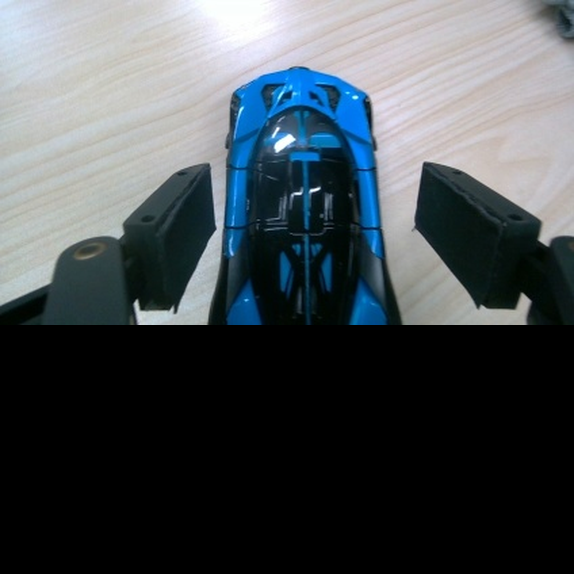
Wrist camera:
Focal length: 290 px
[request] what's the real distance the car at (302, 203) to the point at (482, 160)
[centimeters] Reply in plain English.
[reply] The distance from the car at (302, 203) to the point at (482, 160) is 10.8 centimetres.
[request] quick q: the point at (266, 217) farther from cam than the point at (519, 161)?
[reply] no
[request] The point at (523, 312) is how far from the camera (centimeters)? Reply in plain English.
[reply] Measured from the camera, the point at (523, 312) is 10.7 centimetres away.
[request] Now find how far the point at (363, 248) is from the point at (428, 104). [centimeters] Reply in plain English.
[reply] A straight line from the point at (428, 104) to the point at (363, 248) would be 10.3 centimetres long.
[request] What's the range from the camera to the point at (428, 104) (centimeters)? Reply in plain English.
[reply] The photo places the point at (428, 104) at a depth of 16.8 centimetres.
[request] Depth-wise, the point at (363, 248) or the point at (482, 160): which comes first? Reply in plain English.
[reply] Of the point at (363, 248) and the point at (482, 160), the one in front from the camera's view is the point at (363, 248).
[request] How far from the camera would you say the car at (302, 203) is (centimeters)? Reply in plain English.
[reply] Seen from the camera, the car at (302, 203) lies at a depth of 11.0 centimetres.
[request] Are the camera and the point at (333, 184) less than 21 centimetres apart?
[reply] yes
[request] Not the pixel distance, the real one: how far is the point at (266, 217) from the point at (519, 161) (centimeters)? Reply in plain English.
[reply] Measured point to point, the point at (266, 217) and the point at (519, 161) are 14.0 centimetres apart.
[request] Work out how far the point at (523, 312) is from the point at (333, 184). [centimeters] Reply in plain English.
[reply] In the real scene, the point at (523, 312) and the point at (333, 184) are separated by 8.3 centimetres, point to point.
